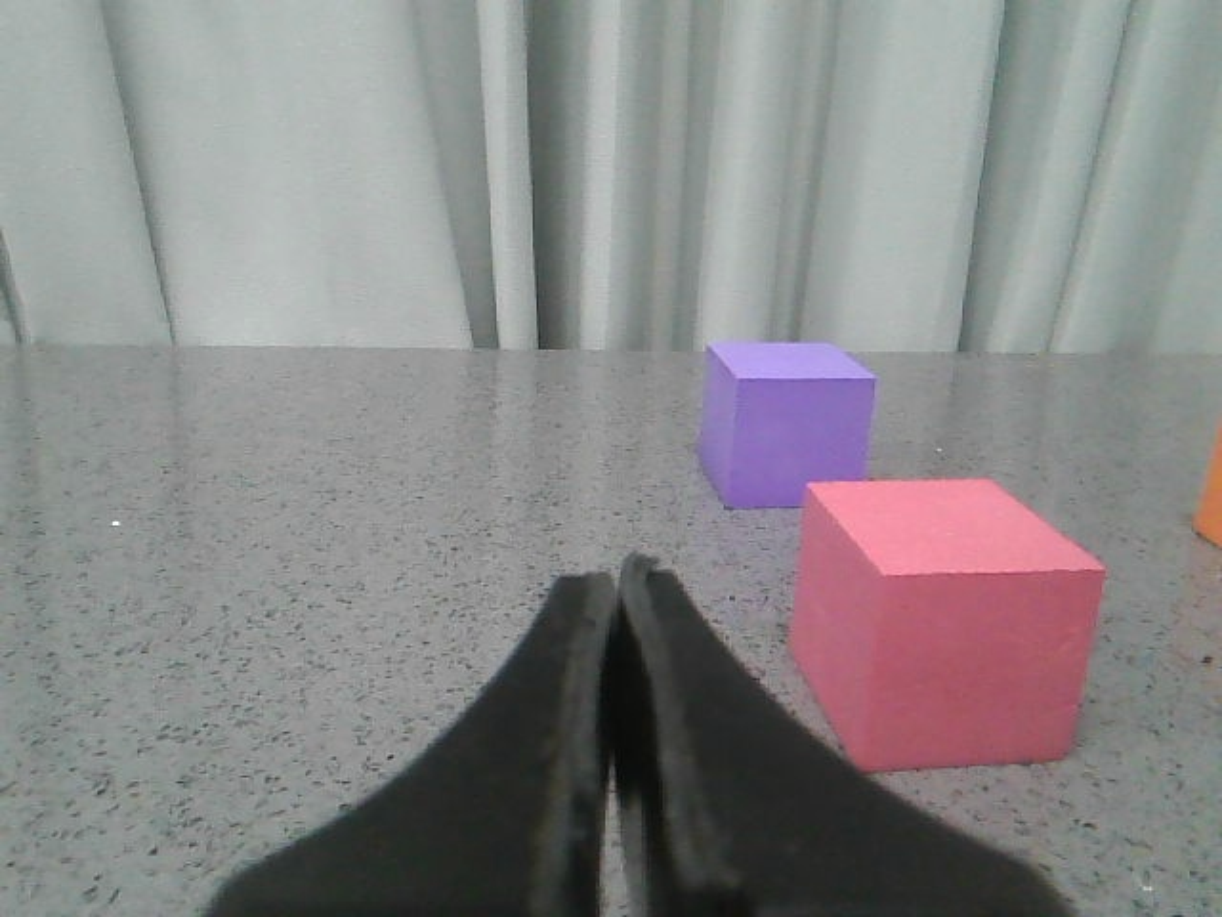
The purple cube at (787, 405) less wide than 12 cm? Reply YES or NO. YES.
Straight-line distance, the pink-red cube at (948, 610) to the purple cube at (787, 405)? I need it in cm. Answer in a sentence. The distance of the pink-red cube at (948, 610) from the purple cube at (787, 405) is about 16.6 cm.
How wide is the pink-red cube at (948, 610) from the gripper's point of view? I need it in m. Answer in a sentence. In reality, the pink-red cube at (948, 610) is 0.085 m wide.
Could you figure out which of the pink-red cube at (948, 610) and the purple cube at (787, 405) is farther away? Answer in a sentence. Ranking the pink-red cube at (948, 610) and the purple cube at (787, 405) by depth, the farther comes out as the purple cube.
